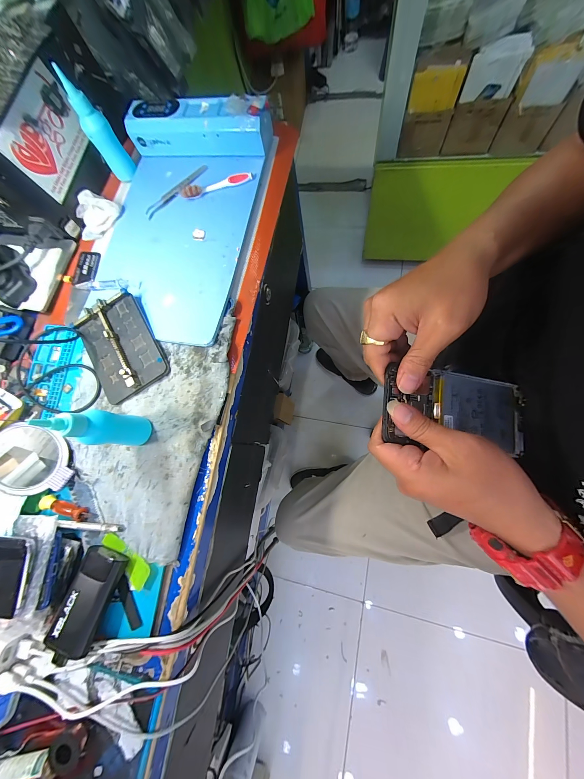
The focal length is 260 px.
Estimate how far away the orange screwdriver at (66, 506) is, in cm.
30.4
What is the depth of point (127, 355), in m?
0.33
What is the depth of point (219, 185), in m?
0.36
